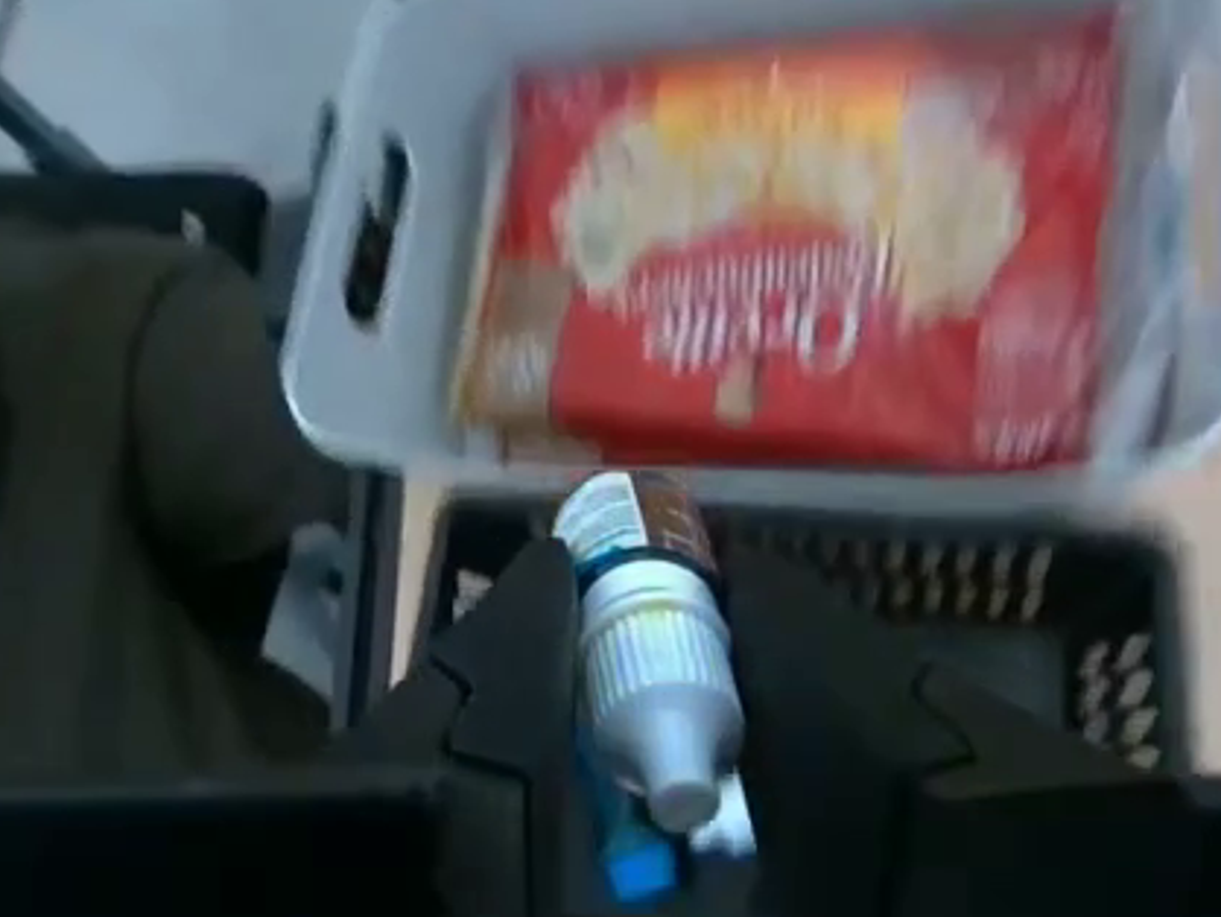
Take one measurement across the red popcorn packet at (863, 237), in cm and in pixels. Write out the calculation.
True size ~ 14.9 cm
Edge pixels: (495, 230), (1097, 242)
Size in pixels = sqrt((1097 - 495)**2 + (242 - 230)**2) = 602 px
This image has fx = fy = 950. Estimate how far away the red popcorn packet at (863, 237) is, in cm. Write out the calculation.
Distance from the camera = focal length * true size / size in pixels = 950 * 14.9 / 602 = 23.5 cm
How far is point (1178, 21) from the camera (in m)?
0.187
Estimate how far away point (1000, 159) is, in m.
0.209
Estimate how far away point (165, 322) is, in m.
0.628
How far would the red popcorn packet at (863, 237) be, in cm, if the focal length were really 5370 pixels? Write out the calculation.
Distance from the camera = focal length * true size / size in pixels = 5370 * 14.9 / 602 = 132.9 cm
